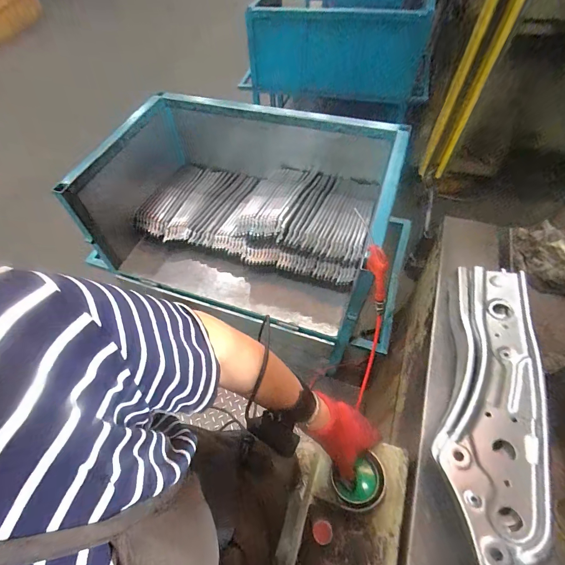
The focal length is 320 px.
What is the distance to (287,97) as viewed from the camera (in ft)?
8.45

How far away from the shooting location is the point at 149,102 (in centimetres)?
126.6

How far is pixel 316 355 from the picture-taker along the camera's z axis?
123.3 cm

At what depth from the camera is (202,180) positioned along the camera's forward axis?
4.655 feet

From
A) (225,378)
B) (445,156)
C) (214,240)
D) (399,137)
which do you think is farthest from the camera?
(214,240)

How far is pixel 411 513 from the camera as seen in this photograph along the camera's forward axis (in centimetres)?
47.6

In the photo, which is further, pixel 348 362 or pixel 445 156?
pixel 348 362

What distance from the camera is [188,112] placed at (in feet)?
4.24

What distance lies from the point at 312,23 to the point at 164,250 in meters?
1.69

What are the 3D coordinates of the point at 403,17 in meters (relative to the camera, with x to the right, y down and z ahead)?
(0.713, -1.578, 2.020)

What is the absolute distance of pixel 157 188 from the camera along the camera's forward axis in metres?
1.42

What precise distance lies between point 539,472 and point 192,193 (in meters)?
1.38

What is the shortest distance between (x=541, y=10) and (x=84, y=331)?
2.65 meters

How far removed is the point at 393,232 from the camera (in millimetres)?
1442

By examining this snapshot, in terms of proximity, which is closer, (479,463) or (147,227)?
(479,463)

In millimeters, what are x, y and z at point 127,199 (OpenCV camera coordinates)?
(-601, -321, 1205)

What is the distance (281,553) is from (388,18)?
2.63 meters

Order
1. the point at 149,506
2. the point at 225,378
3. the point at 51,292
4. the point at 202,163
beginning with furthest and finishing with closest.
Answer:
the point at 202,163 → the point at 225,378 → the point at 149,506 → the point at 51,292

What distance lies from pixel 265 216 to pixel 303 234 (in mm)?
152

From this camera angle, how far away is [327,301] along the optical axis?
3.842ft

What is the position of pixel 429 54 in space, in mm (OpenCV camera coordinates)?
(911, -1425, 2125)

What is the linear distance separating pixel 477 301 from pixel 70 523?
603 mm
